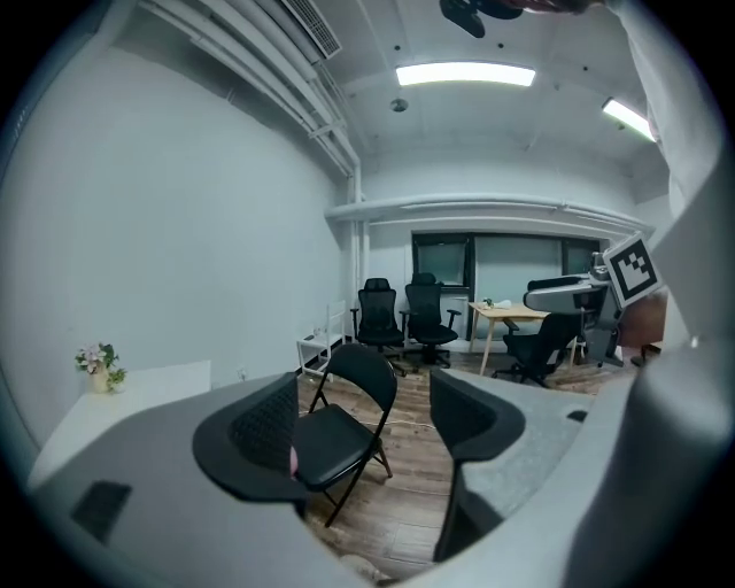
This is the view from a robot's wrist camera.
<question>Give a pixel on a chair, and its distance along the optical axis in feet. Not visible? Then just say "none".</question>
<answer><341, 432>, 2.3 ft</answer>
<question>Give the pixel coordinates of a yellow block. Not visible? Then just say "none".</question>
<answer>none</answer>
